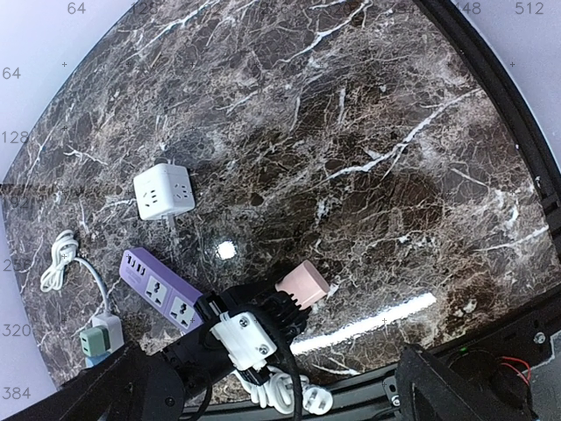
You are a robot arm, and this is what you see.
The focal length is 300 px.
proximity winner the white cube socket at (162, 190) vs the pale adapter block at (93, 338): the white cube socket
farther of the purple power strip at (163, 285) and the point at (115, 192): the point at (115, 192)
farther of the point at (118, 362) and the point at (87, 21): the point at (87, 21)
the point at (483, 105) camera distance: 0.255 m
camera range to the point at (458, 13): 0.260 m
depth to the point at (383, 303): 0.300 m
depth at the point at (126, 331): 0.448 m
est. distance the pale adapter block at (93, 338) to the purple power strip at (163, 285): 0.178 m
